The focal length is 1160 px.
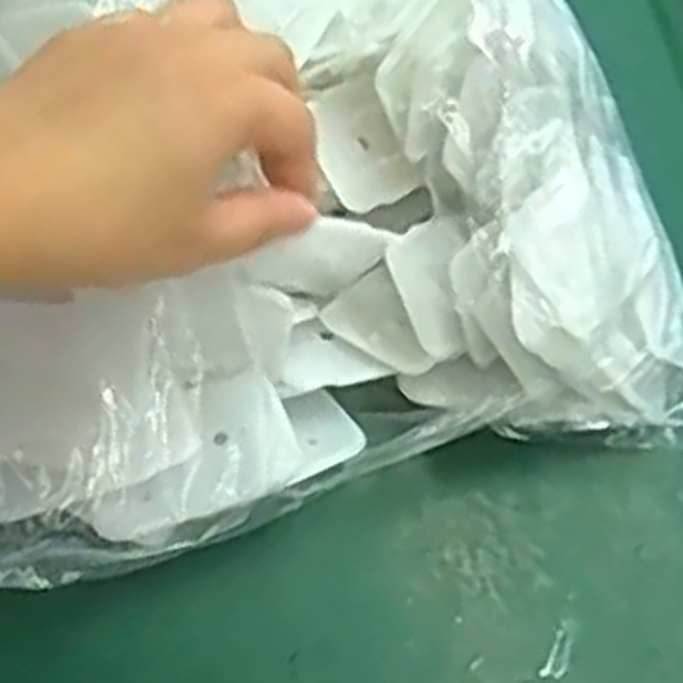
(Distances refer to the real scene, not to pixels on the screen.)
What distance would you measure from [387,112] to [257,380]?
104 millimetres

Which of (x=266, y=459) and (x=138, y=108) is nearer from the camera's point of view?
(x=138, y=108)

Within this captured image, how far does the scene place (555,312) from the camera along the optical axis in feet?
1.184

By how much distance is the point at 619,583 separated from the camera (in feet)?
1.272

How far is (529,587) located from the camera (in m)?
0.385

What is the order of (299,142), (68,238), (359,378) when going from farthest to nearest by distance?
1. (359,378)
2. (299,142)
3. (68,238)

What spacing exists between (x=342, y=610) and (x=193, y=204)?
14.6 centimetres

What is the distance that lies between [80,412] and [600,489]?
0.590ft

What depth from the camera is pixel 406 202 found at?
414mm

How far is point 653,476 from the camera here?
40.5 centimetres

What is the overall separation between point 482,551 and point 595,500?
44mm

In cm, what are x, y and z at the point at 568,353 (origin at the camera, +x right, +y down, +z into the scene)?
(7.1, 0.4, 37.1)

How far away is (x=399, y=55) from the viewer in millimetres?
394

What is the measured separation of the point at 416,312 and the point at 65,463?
128 millimetres

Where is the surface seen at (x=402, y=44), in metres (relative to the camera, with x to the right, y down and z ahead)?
(0.020, -0.100, 0.393)

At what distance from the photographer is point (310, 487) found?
37.9 centimetres

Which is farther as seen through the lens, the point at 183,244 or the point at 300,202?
the point at 300,202

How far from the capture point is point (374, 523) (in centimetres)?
38.6

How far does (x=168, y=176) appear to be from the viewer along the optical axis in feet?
0.969

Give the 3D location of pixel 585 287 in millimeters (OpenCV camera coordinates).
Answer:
(76, -17, 370)

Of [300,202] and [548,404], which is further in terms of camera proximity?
[548,404]

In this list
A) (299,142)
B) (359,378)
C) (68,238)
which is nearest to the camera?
(68,238)

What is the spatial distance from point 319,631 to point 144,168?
162mm
